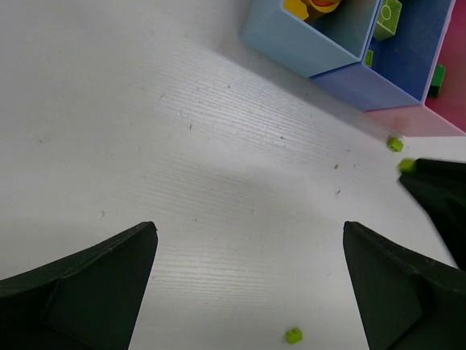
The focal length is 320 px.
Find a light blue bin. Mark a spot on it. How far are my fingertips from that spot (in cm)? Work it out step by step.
Where the fingertips would meet: pixel (247, 228), depth ≈ 14.9 cm
Light blue bin: pixel (310, 50), depth ≈ 23.7 cm
Ahead = object depth - fingertip depth = 23.7 - 14.9 = 8.8 cm
Right of the fingertips ≈ 4.4 cm
Down from the fingertips ≈ -12.5 cm
Total distance = √(ahead² + right² + down²) = √(8.8² + 4.4² + (-12.5)²) = 15.9 cm
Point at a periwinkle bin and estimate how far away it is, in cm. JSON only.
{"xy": [403, 78], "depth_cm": 28.8}
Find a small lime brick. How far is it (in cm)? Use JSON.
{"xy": [294, 336], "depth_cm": 32.3}
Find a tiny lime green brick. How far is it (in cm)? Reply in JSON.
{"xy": [385, 30], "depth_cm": 29.5}
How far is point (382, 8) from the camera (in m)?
0.292
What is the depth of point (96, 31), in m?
0.217
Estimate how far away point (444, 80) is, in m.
0.335
